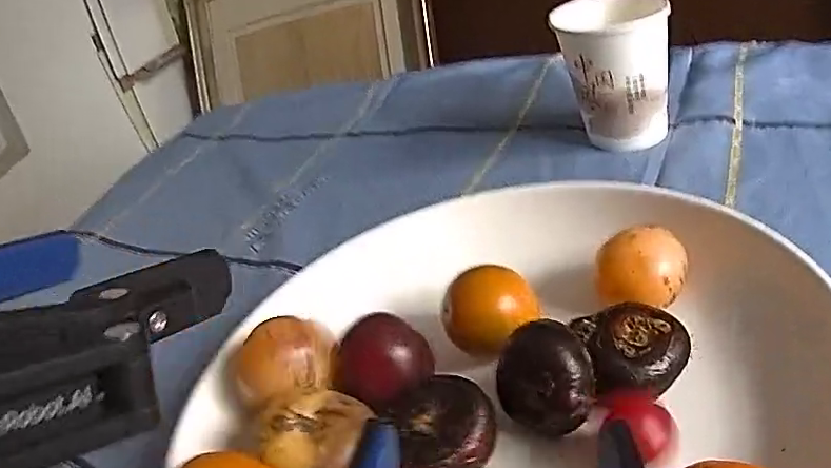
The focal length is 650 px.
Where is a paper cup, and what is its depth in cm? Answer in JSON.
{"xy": [615, 46], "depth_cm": 34.8}
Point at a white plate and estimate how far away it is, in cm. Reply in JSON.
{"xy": [779, 384], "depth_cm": 21.9}
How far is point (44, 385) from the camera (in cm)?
9.3
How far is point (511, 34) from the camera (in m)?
1.220
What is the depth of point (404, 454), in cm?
21.6
